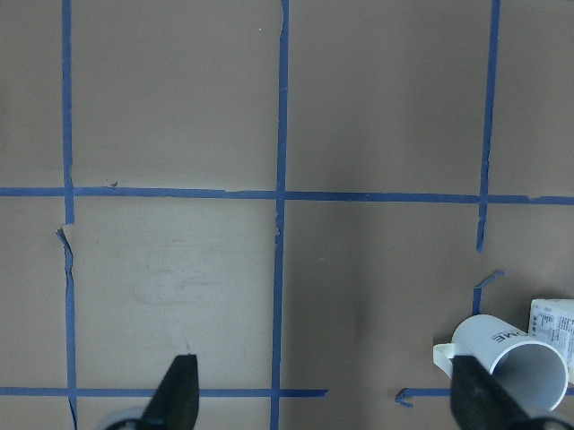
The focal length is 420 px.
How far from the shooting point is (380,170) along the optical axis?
0.483 m

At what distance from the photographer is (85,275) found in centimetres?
47.8

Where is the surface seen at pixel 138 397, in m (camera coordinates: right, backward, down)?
(-0.178, -0.492, 0.214)

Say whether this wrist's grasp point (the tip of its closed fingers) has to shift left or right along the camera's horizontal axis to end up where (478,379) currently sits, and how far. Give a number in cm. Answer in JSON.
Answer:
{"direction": "right", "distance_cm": 4.5}

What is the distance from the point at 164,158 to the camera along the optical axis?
47.1 centimetres

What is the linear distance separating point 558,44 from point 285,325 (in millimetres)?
456

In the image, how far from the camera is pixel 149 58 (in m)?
0.462

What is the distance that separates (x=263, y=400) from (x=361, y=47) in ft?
1.409

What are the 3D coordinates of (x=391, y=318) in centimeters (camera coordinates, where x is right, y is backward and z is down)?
(12.2, -49.7, 12.2)

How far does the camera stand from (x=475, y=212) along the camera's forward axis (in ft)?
1.611

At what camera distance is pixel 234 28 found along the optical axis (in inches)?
18.22

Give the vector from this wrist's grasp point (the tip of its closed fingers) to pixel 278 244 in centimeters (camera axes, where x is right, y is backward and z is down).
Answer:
(-2.5, -32.4, -2.5)

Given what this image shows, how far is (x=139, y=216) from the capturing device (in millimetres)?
475

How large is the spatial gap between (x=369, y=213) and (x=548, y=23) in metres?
0.300

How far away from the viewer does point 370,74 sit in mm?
473

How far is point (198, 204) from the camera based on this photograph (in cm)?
47.7

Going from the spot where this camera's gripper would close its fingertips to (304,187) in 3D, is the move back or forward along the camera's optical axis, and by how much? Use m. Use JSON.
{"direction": "forward", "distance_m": 0.320}

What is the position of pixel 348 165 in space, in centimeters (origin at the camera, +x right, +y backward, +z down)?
(6.8, -48.1, -6.0)

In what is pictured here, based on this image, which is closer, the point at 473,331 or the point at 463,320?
the point at 473,331

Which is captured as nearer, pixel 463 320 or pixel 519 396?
pixel 519 396

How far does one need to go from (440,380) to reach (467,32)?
1.350ft

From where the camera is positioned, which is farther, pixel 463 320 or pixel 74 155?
pixel 463 320

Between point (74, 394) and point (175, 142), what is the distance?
0.319 meters

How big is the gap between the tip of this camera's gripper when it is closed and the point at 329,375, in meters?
0.366

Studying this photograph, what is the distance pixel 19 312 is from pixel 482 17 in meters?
0.630
